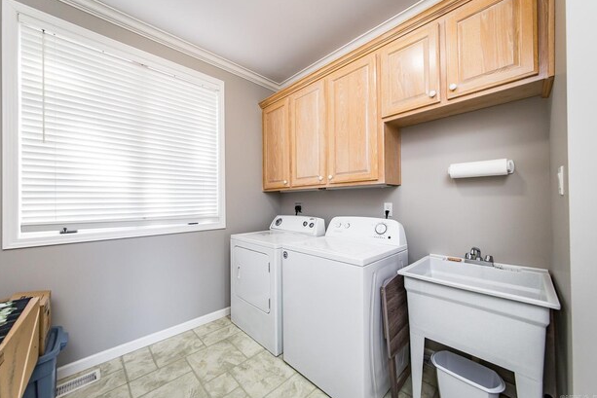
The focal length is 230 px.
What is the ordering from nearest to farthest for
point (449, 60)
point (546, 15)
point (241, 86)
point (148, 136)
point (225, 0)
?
point (546, 15) < point (449, 60) < point (225, 0) < point (148, 136) < point (241, 86)

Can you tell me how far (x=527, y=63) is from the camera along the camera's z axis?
47.1 inches

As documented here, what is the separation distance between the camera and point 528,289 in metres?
1.41

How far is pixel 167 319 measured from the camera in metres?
2.14

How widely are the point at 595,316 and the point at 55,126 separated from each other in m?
2.99

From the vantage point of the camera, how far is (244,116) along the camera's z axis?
8.87ft

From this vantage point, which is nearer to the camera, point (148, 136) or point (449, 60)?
point (449, 60)

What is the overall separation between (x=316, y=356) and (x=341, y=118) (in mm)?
1820

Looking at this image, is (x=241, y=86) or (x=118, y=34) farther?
(x=241, y=86)

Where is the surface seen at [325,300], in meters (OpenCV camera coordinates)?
(0.17, 0.65, 1.51)

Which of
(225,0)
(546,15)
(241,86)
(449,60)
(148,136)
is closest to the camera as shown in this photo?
(546,15)

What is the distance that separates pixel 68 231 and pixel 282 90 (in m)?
2.23

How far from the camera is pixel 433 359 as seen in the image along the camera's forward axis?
1.45 m

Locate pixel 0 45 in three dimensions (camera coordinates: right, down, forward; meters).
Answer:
(-1.90, -0.98, 1.42)

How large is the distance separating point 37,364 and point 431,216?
8.65 ft

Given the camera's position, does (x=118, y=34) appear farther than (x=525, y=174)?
Yes

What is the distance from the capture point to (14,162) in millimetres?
1472

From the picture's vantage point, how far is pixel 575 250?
2.73ft

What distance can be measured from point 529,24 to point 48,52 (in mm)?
2955

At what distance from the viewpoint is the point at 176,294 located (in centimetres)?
219

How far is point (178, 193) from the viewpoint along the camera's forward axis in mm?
2246

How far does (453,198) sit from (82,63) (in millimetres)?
2959

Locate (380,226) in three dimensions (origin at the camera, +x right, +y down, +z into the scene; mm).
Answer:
(641, 213, 1856)
